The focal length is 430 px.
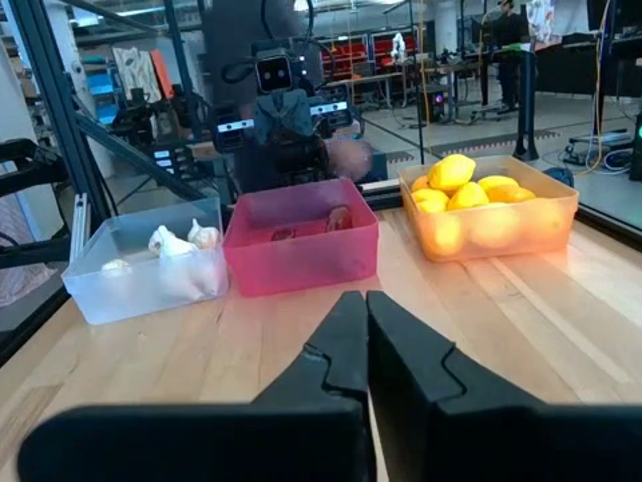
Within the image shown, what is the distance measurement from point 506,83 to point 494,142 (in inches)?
40.77

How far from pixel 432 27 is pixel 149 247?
15.170 ft

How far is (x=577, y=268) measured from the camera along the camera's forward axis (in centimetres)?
47.6

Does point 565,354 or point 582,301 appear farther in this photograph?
point 582,301

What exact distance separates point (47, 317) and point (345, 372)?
61.3 cm

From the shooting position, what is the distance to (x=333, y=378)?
2.55 inches

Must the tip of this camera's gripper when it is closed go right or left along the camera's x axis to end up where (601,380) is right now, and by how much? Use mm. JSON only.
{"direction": "right", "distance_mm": 196}

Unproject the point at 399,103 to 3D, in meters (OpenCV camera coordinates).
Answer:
(0.819, -1.435, 4.578)

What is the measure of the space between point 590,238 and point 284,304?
1.258 ft

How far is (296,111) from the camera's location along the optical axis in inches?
21.11

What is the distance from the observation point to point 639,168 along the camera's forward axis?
10.349 ft

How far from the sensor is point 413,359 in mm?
71

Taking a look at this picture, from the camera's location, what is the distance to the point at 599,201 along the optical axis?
291.1cm

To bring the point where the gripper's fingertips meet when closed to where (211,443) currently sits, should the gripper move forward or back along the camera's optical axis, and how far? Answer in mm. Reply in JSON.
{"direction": "back", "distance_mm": 73}

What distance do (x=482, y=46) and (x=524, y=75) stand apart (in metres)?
0.90

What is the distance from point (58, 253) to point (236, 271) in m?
0.45

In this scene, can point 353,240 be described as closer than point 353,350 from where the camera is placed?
No

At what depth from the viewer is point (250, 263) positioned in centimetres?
50.0

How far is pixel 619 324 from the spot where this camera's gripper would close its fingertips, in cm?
37.0

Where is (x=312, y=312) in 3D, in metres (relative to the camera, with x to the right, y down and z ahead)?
(-0.009, 0.076, 0.467)

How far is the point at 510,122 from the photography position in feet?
16.32

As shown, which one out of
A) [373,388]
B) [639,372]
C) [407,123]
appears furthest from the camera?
[407,123]

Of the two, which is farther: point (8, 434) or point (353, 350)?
point (8, 434)

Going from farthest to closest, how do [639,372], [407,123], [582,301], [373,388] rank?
[407,123] → [582,301] → [639,372] → [373,388]

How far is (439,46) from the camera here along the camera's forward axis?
180.39 inches

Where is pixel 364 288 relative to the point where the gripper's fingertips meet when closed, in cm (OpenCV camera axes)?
(4.0, 3.6, 39.1)

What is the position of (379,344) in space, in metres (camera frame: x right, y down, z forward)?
(0.011, 0.020, 0.086)
